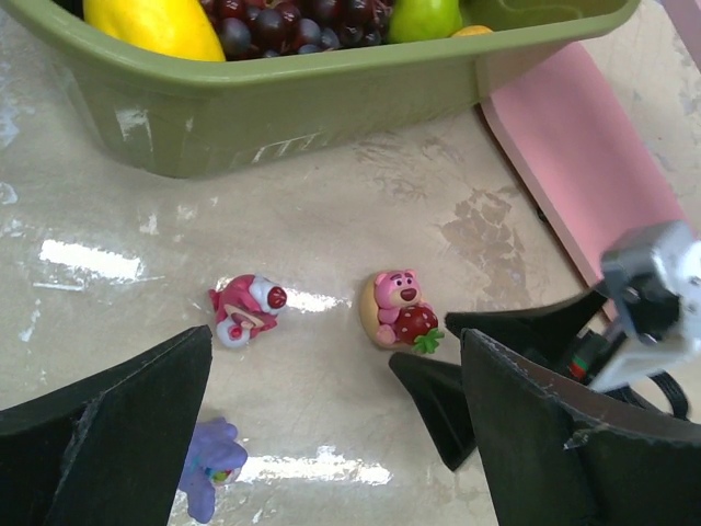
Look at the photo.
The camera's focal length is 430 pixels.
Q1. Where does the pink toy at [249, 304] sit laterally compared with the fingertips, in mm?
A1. 56 millimetres to the left

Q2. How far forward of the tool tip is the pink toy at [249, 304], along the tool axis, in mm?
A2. 74 millimetres

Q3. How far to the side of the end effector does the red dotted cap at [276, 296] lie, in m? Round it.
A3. 0.04 metres to the left

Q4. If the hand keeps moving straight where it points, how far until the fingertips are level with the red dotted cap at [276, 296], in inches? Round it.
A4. 3 inches

